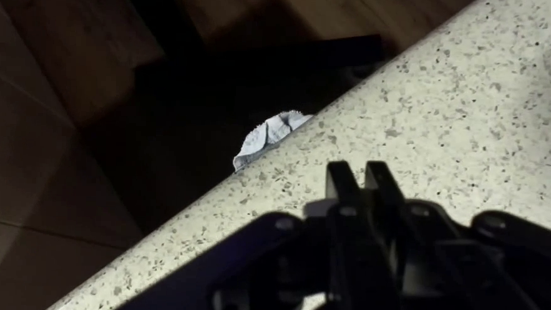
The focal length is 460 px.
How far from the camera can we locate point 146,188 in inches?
47.42

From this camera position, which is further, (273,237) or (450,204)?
(450,204)

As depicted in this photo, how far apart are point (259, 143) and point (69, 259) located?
0.38 m

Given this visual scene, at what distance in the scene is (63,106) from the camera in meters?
1.27

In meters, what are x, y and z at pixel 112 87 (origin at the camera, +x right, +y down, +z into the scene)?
(-0.465, -0.194, 1.309)

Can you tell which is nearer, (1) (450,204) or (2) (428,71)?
(1) (450,204)

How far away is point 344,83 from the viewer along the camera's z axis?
1219 mm

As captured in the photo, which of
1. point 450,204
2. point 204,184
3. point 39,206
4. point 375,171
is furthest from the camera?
point 204,184

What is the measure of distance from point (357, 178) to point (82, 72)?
1.22 meters

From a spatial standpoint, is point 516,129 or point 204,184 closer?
point 516,129

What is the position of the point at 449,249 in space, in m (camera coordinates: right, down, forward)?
(0.039, 0.021, 0.102)

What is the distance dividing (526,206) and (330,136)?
5.38 inches

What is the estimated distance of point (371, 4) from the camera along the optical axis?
1277 mm

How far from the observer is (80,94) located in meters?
1.31

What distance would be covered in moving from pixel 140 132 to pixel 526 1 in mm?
1073

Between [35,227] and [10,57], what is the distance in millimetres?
628

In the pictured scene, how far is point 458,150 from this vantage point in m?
0.31

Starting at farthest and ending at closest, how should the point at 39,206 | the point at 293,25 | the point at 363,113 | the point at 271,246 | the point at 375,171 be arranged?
the point at 293,25 → the point at 39,206 → the point at 363,113 → the point at 375,171 → the point at 271,246

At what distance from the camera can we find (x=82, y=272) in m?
0.65

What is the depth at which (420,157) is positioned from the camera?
12.40 inches

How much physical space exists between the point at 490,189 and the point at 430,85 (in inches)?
3.27

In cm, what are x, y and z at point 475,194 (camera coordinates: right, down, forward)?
(13.3, 2.6, 30.4)

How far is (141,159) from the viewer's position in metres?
1.23
